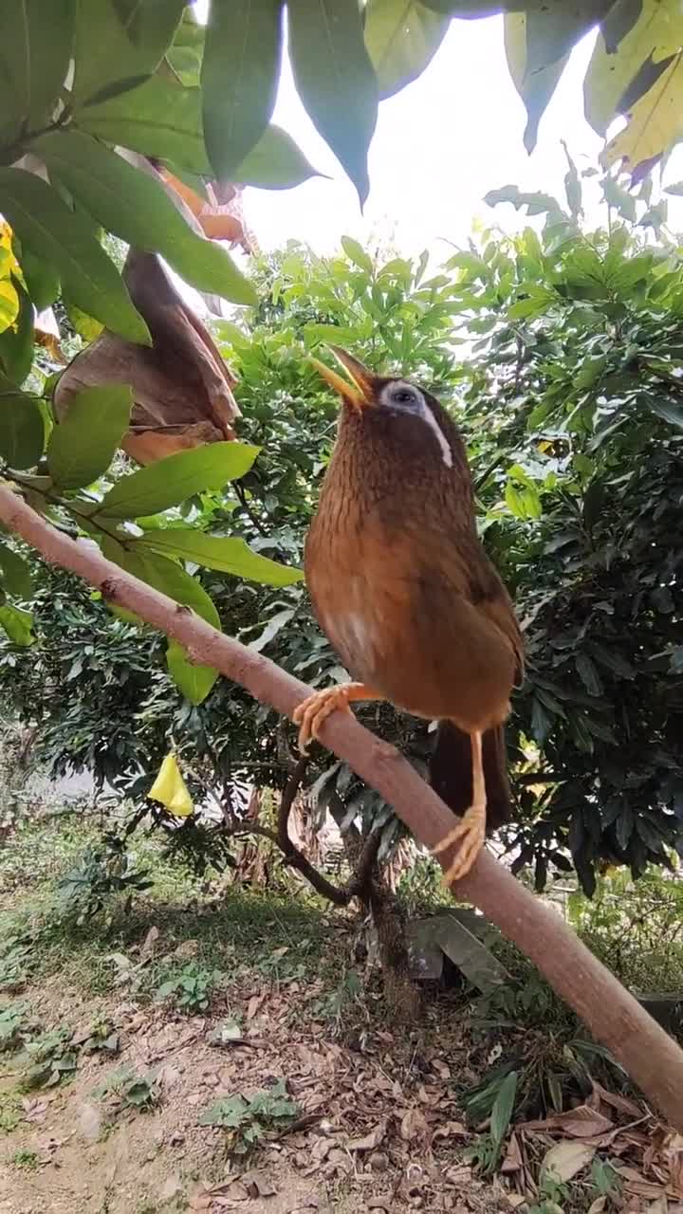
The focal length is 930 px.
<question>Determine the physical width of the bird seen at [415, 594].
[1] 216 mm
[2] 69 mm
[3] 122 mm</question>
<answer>2</answer>
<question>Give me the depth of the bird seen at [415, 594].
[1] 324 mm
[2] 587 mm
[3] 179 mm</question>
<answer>1</answer>
